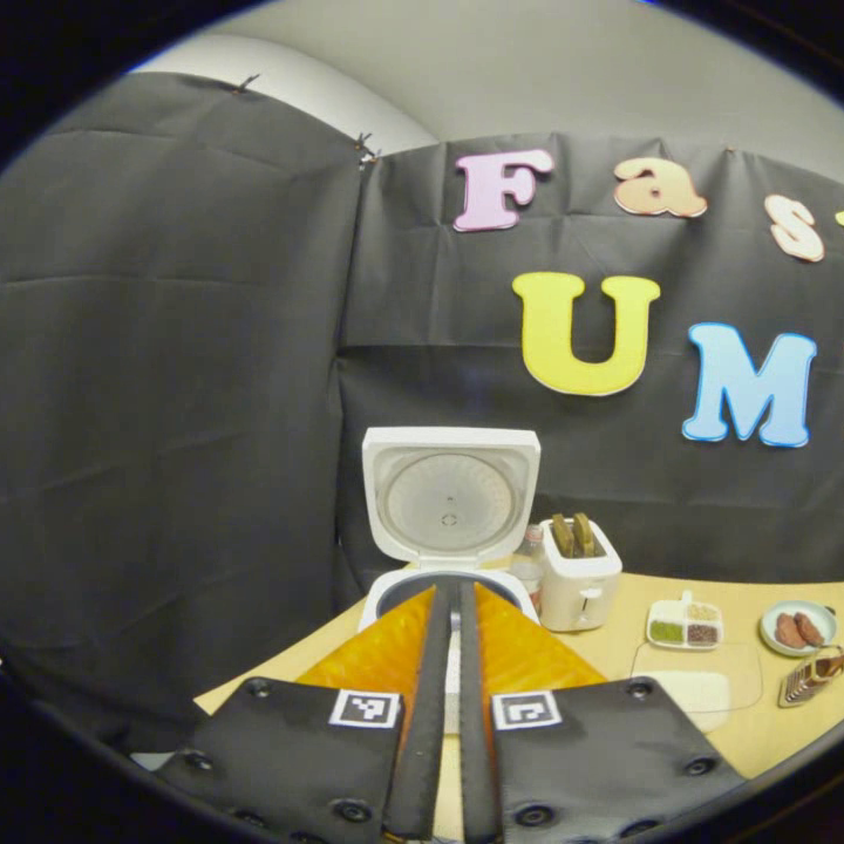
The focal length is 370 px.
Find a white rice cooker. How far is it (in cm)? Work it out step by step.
Location: (450, 504)
Edges: (371, 528), (524, 529)
Apparent span = sqrt((524 - 371)^2 + (529 - 528)^2) = 153 px
Actual span ≈ 25.9 cm
Distance from the camera = focal length * actual span / apparent span = 370 * 25.9 / 153 = 62.6 cm
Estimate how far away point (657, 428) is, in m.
0.858
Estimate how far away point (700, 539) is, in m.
0.821
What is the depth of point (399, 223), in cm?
109.9
